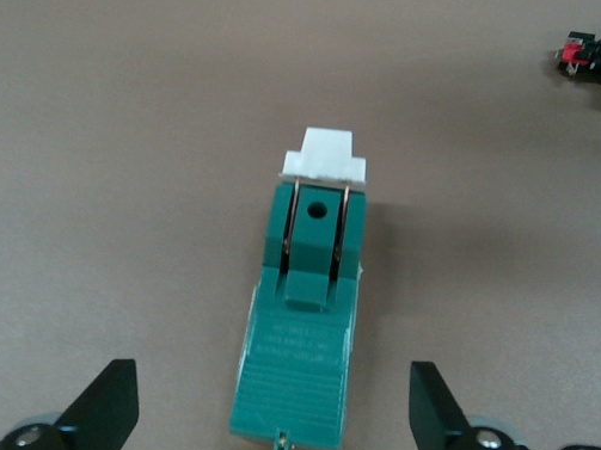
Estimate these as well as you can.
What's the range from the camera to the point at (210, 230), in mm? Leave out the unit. 248
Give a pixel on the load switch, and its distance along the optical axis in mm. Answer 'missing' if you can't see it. (305, 326), 192 millimetres
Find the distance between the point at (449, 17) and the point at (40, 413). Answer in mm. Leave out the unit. 354
